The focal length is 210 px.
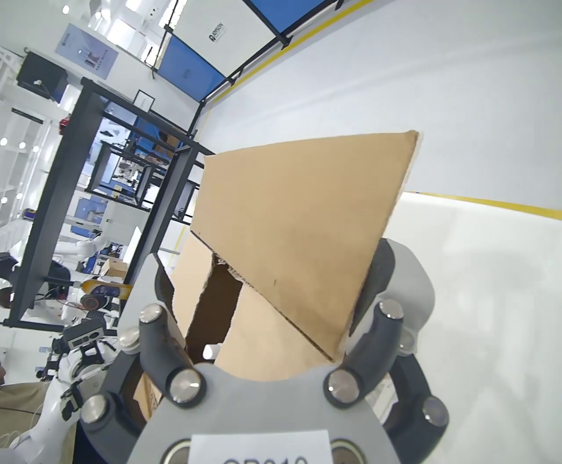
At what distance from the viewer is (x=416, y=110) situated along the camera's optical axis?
0.967 metres

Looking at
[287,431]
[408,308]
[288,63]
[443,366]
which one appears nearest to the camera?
[287,431]

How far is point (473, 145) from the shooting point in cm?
75.5

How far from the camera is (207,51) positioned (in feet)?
9.310

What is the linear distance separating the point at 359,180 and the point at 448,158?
3.355ft

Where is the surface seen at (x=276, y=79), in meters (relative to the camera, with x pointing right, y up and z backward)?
(0.058, 1.717, -2.261)

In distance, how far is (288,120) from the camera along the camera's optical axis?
5.984ft

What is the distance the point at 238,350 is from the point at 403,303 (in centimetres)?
14.8

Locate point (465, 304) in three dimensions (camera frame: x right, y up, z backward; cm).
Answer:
(17.8, -6.3, -18.5)

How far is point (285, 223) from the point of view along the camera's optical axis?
139 millimetres

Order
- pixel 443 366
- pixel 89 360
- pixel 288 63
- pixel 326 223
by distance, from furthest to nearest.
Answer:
pixel 288 63 → pixel 89 360 → pixel 443 366 → pixel 326 223

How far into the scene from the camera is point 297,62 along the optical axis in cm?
202.9

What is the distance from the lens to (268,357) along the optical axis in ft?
0.488

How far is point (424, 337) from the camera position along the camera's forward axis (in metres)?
0.204

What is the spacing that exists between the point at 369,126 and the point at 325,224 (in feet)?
4.300

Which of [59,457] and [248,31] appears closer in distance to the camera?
[59,457]

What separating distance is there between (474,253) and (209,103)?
15.950ft

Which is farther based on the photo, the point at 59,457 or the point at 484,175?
the point at 484,175

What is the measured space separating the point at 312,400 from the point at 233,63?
3.855m

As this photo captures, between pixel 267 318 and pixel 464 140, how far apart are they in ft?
3.570

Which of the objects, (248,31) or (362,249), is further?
(248,31)

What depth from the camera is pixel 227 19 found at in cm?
225.1

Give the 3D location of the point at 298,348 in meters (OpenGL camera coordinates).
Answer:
(0.016, -0.068, -0.127)
